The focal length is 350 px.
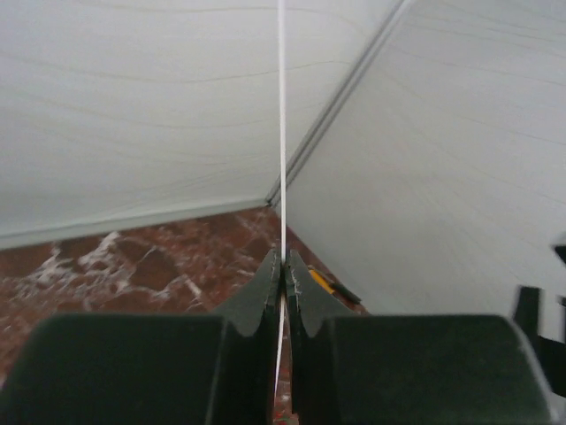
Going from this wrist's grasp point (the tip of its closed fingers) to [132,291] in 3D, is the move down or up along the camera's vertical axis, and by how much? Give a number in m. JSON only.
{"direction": "down", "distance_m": 0.101}

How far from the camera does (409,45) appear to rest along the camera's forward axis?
29.33 inches

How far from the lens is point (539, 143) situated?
0.63 m

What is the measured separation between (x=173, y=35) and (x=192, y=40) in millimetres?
29

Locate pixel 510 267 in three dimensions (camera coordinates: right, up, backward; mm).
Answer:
(453, -108, -686)

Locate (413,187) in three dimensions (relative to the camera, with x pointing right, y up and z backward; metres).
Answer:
(0.291, 0.059, -0.778)

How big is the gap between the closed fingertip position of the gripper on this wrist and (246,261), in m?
0.58

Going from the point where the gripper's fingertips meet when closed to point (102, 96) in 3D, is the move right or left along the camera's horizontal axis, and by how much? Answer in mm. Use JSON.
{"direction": "left", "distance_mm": 227}

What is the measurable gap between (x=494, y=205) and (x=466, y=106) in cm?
20.8

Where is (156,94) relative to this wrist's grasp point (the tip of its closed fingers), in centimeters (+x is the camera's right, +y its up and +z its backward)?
(-17.5, 18.8, -34.1)

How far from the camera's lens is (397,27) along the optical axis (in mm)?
754

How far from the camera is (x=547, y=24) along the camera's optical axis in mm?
608

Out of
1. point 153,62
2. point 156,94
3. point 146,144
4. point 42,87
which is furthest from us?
point 146,144

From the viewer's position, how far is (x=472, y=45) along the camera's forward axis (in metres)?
0.68

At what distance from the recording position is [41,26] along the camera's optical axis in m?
0.34

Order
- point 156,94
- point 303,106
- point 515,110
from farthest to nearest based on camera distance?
1. point 303,106
2. point 515,110
3. point 156,94

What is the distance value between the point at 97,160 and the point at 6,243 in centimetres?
16.6

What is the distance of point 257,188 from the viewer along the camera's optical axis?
922mm

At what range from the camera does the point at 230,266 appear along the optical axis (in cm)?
67.8

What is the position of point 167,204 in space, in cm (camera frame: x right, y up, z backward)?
(-23.5, 1.9, -69.7)

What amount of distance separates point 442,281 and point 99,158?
2.343 feet

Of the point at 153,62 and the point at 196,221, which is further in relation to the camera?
the point at 196,221

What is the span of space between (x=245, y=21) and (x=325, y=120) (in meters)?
0.41

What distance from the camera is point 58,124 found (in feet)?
1.41

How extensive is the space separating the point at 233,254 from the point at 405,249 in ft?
1.30

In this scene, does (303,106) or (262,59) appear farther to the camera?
(303,106)

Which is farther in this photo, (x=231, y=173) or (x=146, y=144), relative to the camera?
(x=231, y=173)
